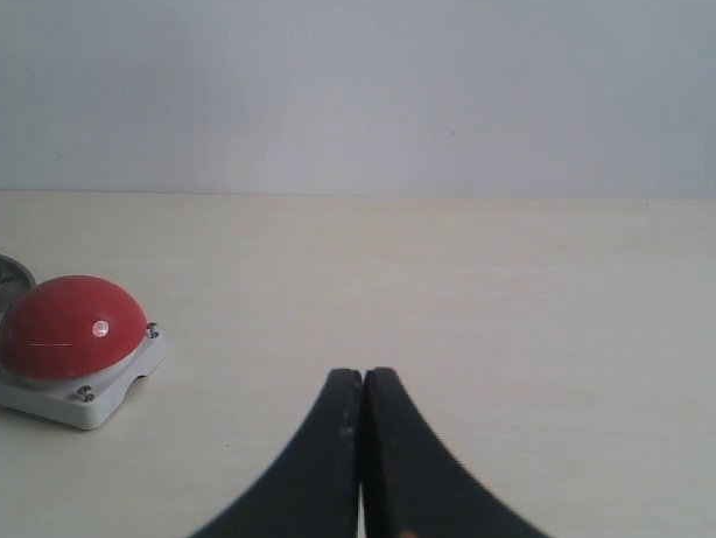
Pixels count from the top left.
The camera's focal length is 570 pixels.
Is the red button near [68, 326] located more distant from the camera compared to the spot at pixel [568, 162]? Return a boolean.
false

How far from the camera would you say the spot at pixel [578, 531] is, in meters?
0.322 m

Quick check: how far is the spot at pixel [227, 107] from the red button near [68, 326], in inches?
14.0 in

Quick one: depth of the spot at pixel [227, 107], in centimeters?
63.1 cm

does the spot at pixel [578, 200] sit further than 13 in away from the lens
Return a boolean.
true

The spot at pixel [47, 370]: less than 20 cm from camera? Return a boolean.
false

